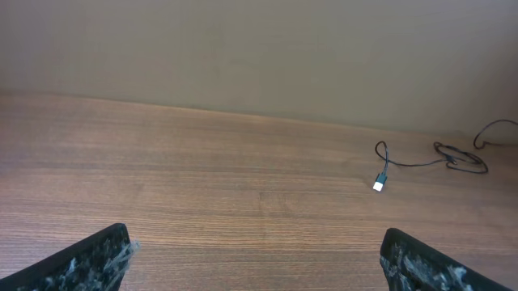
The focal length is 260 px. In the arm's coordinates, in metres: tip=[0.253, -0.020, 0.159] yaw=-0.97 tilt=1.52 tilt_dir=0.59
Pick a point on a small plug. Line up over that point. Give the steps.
Small plug: pixel (382, 177)
Spot straight below the gripper: below the picture
Error right in the picture ≈ 0.239 m
Error up in the picture ≈ 0.301 m
Picture right, in the arm's axes = (cos(yaw), sin(yaw)) = (cos(-0.97), sin(-0.97)) = (0.565, -0.825)
Picture up, in the arm's axes = (-sin(yaw), cos(yaw)) = (0.825, 0.565)
Move = error right * picture right + error up * picture up = 0.239 * (0.565, -0.825) + 0.301 * (0.825, 0.565) = (0.383, -0.027) m
New position = tip + move = (0.253, -0.020) + (0.383, -0.027) = (0.636, -0.047) m
Distance to move = sqrt(0.383^2 + (-0.027)^2) = 0.384 m
Lined up to begin with (within 0.02 m)? 0.384 >= 0.02, so no
